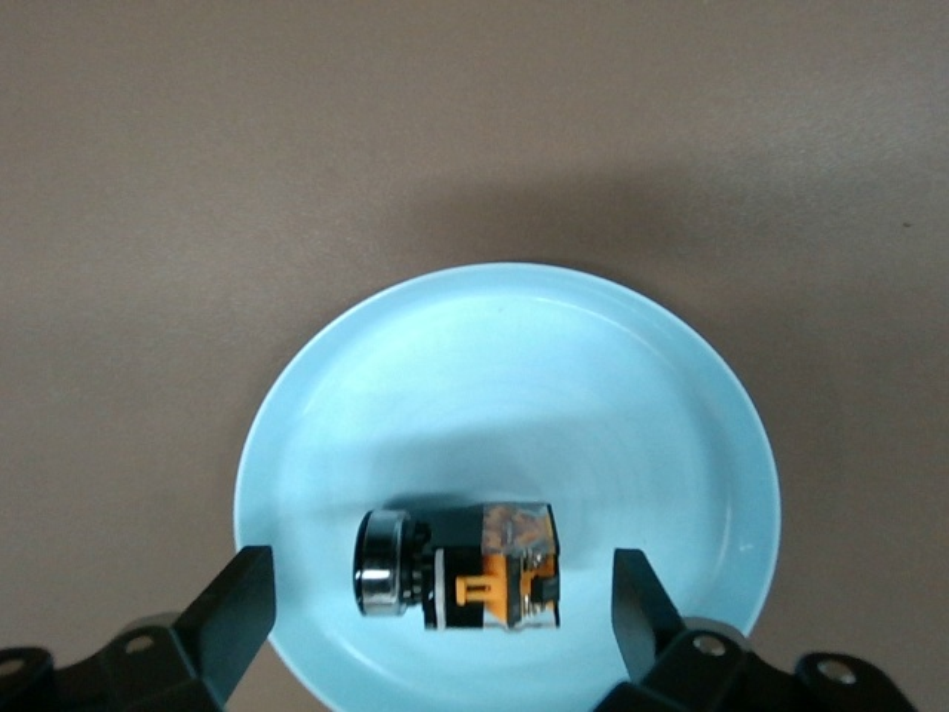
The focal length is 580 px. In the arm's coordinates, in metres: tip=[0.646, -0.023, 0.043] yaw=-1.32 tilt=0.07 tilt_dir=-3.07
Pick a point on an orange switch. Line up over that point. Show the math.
Orange switch: pixel (461, 571)
Going straight down, the gripper lands at: (447, 549)
Offset right in the image ≈ 0.004 m
Offset up in the image ≈ -0.007 m
Image right, in the arm's axes = (cos(yaw), sin(yaw)) = (cos(-1.32), sin(-1.32)) = (0.248, -0.969)
Image up, in the arm's axes = (-sin(yaw), cos(yaw)) = (0.969, 0.248)
Move = offset right × image right + offset up × image up = 0.004 × (0.248, -0.969) + (-0.007) × (0.969, 0.248) = (-0.006, -0.006) m
New position = tip + move = (0.646, -0.023) + (-0.006, -0.006) = (0.640, -0.029) m
Length of the move = √((-0.006)² + (-0.006)²) = 0.008 m
Lined up to begin with (within 0.02 m)? 0.008 < 0.02, so yes
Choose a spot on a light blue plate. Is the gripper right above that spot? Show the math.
Light blue plate: pixel (504, 373)
Going straight down, the gripper lands at: (447, 549)
Offset right in the image ≈ 0.019 m
Offset up in the image ≈ 0.052 m
Image right, in the arm's axes = (cos(yaw), sin(yaw)) = (cos(-1.32), sin(-1.32)) = (0.248, -0.969)
Image up, in the arm's axes = (-sin(yaw), cos(yaw)) = (0.969, 0.248)
Move = offset right × image right + offset up × image up = 0.019 × (0.248, -0.969) + 0.052 × (0.969, 0.248) = (0.055, -0.006) m
New position = tip + move = (0.646, -0.023) + (0.055, -0.006) = (0.701, -0.029) m
Length of the move = √(0.055² + (-0.006)²) = 0.055 m
Lined up (within 0.02 m)? 0.055 ≥ 0.02, so no
